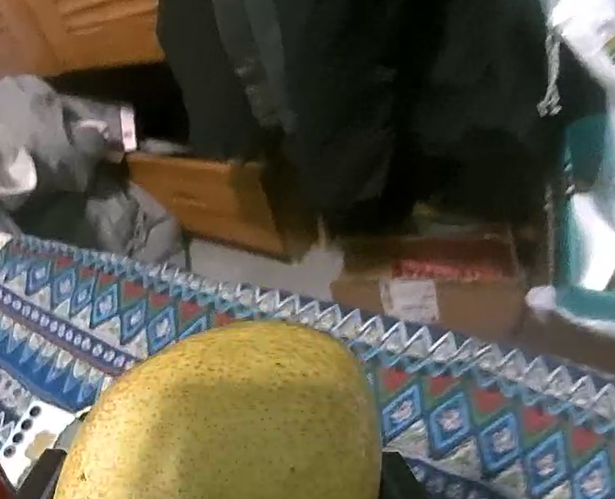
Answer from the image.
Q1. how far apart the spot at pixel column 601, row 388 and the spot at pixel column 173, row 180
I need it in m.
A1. 0.810 m.

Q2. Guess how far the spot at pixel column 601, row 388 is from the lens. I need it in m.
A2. 0.285 m.

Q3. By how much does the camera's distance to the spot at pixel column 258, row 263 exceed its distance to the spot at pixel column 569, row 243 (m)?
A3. 0.563 m.

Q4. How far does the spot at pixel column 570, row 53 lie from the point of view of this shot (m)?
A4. 0.363 m.

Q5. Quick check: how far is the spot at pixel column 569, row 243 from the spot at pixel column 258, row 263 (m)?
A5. 0.656 m.

